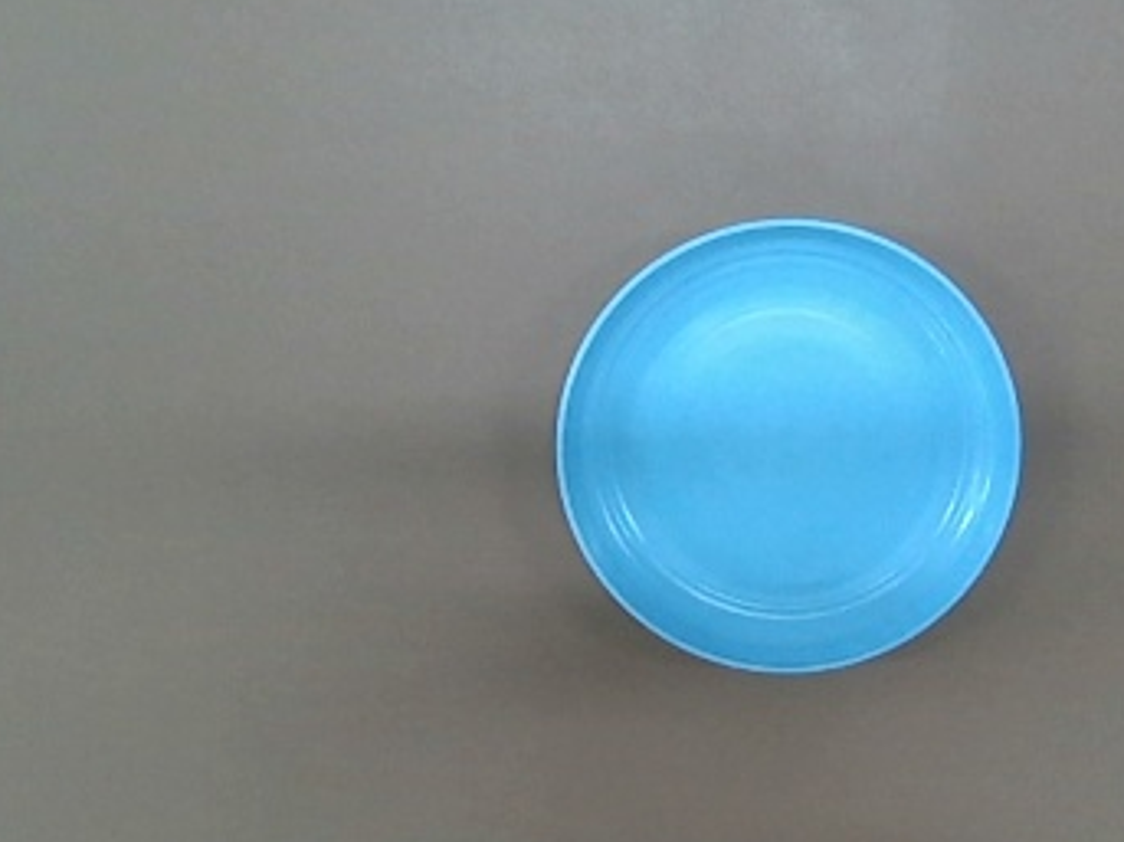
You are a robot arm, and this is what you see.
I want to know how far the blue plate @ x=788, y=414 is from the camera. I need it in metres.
The distance between the lens and the blue plate @ x=788, y=414 is 0.557 metres.

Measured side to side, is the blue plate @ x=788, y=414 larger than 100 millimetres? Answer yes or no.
Yes.

